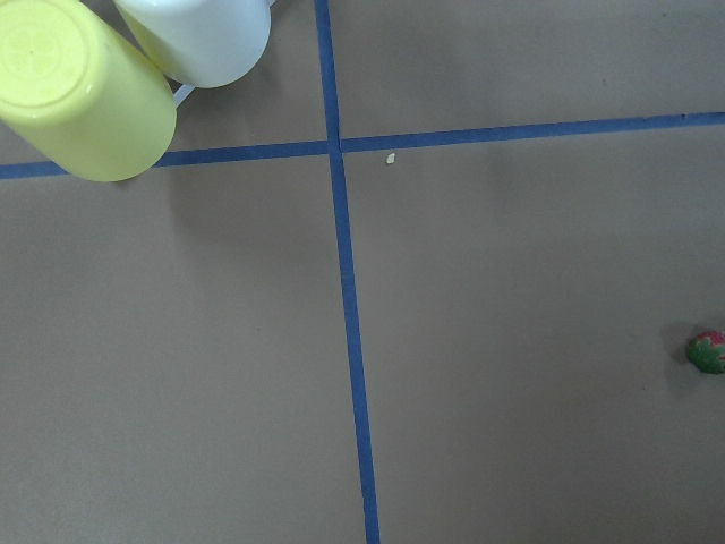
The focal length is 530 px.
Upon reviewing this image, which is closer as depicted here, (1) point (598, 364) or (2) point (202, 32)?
(2) point (202, 32)

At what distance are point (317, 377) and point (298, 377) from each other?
0.044 ft

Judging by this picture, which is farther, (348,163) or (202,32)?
(348,163)

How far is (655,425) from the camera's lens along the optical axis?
15.52 inches

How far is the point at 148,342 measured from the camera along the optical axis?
1.187 feet

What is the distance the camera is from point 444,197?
381 mm

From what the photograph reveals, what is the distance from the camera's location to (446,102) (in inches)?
15.01

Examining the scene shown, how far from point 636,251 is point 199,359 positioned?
0.33 metres

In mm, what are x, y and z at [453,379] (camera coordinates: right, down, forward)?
(65, 75, 381)

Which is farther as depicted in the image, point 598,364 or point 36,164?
point 598,364

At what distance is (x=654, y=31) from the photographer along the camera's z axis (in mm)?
395

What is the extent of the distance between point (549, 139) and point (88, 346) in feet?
1.17

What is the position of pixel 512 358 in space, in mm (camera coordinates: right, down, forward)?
(109, 61, 385)

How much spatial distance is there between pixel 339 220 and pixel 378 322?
78mm

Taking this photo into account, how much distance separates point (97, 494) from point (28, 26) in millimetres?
296

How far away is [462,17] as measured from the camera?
1.255 feet

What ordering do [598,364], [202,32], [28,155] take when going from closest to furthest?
1. [202,32]
2. [28,155]
3. [598,364]

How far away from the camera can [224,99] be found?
0.37 meters

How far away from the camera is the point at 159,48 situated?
252 millimetres

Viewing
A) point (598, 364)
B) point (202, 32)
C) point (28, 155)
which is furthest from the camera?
point (598, 364)

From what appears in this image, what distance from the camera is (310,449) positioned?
0.37 metres

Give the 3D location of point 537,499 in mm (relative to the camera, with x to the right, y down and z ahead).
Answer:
(128, 164, 386)

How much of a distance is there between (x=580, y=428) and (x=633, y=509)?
0.245ft
